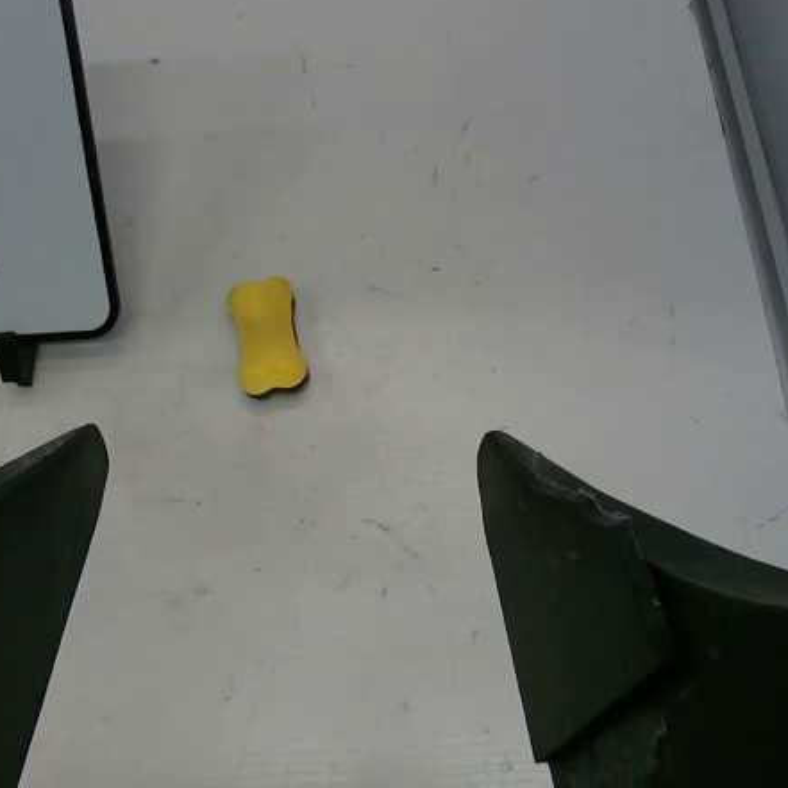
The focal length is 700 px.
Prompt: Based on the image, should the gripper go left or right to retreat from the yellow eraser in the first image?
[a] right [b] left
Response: [a] right

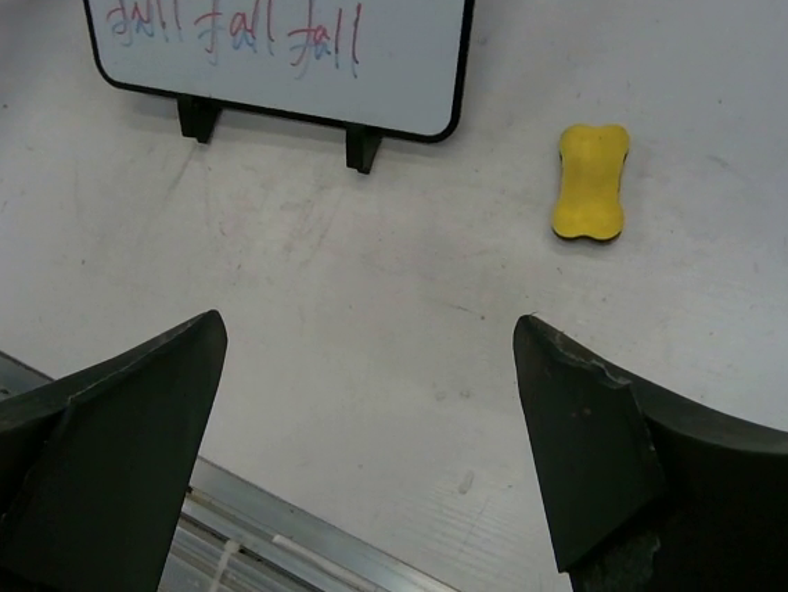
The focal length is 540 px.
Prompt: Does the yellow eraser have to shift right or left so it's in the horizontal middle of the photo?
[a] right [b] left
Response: [b] left

